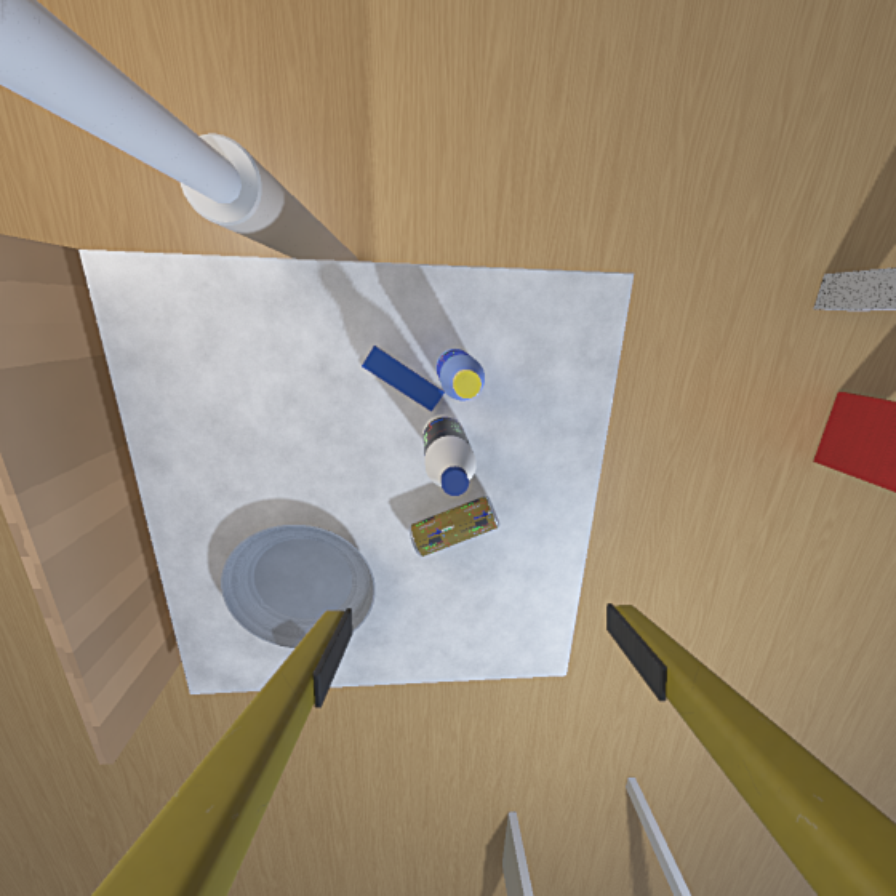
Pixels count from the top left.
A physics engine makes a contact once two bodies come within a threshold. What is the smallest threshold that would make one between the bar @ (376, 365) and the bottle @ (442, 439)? around 0.9 cm
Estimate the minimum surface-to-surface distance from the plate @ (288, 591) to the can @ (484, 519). around 8.1 cm
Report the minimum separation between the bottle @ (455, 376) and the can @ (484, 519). around 17.2 cm
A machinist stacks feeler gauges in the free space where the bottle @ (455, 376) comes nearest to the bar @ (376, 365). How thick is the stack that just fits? around 1.0 cm
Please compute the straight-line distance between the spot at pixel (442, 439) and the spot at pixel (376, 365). around 15.5 cm
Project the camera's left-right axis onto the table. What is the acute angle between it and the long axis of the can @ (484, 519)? around 21 degrees
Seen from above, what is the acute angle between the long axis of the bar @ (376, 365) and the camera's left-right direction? around 35 degrees
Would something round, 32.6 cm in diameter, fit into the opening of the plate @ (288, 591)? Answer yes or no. no
